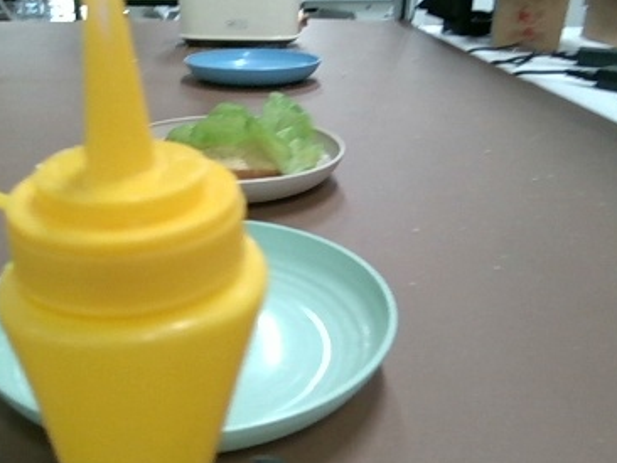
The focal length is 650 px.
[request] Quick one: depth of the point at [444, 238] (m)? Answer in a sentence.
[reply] The camera is separated from the point at [444, 238] by 0.458 m.
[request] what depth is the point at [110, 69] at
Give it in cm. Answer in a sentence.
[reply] Along the camera's viewing axis, the point at [110, 69] is 8.2 cm out.
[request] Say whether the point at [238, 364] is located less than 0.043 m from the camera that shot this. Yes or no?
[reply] no
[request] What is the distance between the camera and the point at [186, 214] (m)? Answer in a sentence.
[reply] The estimated depth of the point at [186, 214] from the camera is 0.087 m.
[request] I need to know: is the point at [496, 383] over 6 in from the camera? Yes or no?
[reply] yes
